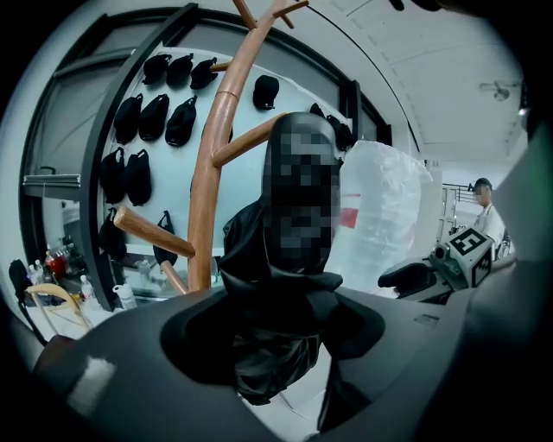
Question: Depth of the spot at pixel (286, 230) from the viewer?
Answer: About 2.9 in.

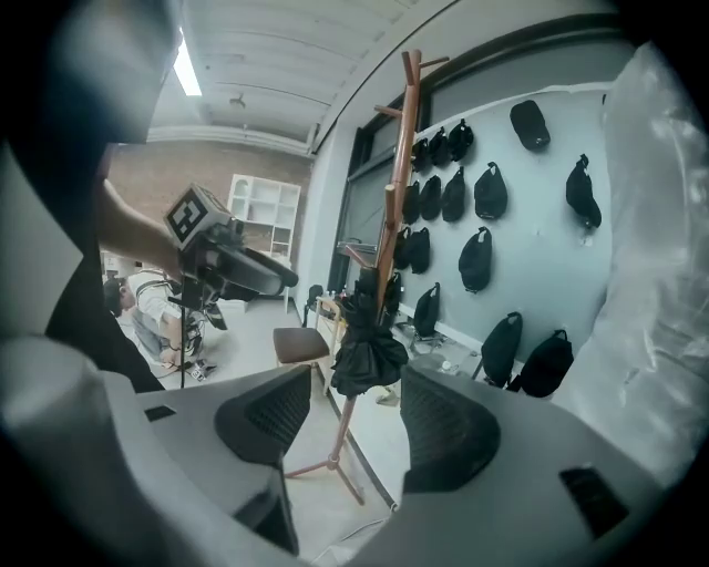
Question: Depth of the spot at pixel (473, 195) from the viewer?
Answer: About 25.7 in.

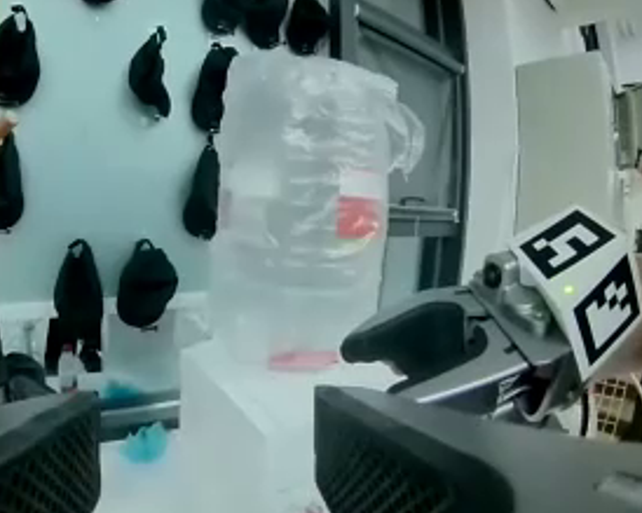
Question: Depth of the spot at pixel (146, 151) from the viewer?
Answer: About 34.4 in.

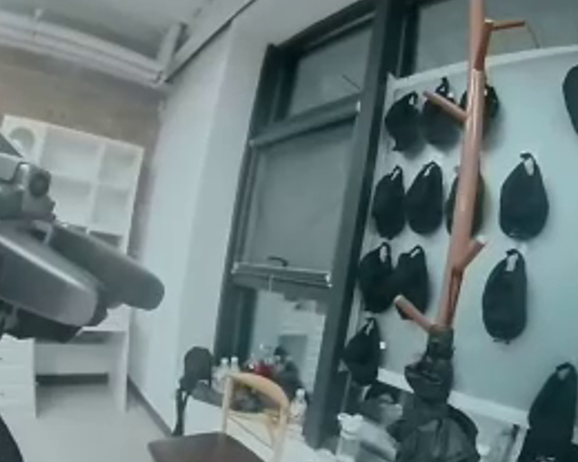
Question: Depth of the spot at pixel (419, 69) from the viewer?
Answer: About 60.0 in.

